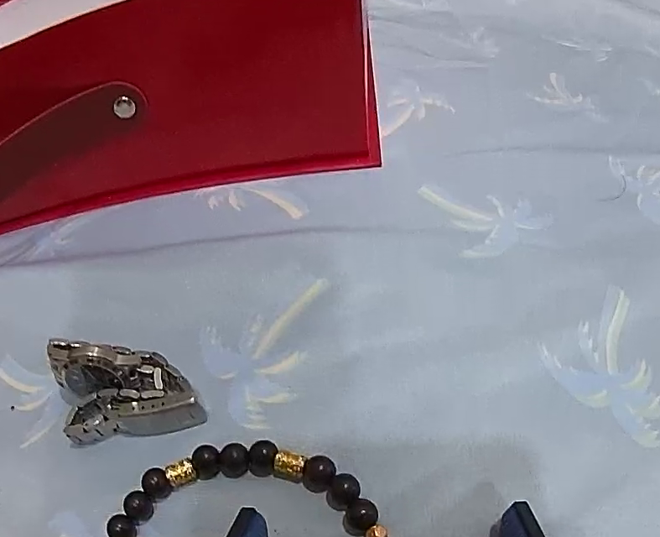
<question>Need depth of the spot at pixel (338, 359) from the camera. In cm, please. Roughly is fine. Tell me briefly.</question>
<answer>The spot at pixel (338, 359) sits 15 cm from the camera.</answer>
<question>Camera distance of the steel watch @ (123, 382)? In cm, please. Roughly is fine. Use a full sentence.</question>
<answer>From the look of it, the steel watch @ (123, 382) is 14 cm from the camera.</answer>
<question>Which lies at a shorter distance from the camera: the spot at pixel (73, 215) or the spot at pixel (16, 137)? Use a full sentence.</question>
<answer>In the comparison between the spot at pixel (73, 215) and the spot at pixel (16, 137), the closer to the camera is the spot at pixel (16, 137).</answer>
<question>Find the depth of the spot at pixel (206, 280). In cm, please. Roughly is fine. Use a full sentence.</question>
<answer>The spot at pixel (206, 280) has a depth from the camera of 18 cm.</answer>
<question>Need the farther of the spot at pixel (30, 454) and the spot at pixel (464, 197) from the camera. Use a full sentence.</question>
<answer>For the spot at pixel (30, 454) versus the spot at pixel (464, 197), the deeper object is the spot at pixel (464, 197).</answer>
